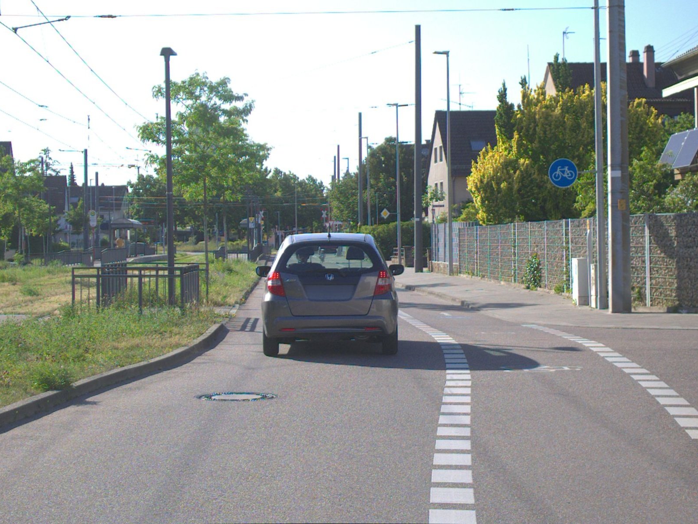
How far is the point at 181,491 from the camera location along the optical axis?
8.90m

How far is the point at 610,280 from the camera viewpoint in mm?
31443

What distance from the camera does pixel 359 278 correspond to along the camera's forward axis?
17.5m

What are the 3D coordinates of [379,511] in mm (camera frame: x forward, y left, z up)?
(8342, -172, -1382)

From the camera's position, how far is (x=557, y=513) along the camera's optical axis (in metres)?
8.38

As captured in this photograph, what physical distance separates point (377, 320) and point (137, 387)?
11.7 feet

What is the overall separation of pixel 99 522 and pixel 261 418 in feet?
14.7

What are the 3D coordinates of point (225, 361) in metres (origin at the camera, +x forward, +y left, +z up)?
(17.81, 1.47, -1.18)

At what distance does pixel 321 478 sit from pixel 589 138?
150 feet

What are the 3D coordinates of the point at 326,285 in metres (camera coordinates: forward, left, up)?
(17.19, 0.26, -0.27)

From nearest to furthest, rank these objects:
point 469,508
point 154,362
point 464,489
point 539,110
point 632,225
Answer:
1. point 469,508
2. point 464,489
3. point 154,362
4. point 632,225
5. point 539,110

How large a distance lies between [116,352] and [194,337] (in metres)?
2.81

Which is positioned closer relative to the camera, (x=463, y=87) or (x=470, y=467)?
(x=470, y=467)

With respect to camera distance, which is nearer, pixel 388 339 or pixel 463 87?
pixel 388 339

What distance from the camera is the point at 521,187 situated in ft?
179

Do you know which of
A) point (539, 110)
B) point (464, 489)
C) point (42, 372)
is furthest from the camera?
point (539, 110)

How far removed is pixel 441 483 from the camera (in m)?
9.30

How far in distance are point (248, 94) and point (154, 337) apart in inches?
871

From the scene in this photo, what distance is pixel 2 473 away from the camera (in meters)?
9.40

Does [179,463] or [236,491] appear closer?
[236,491]

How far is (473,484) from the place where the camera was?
9277mm

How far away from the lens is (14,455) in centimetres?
1020

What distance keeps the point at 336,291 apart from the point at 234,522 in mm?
9403
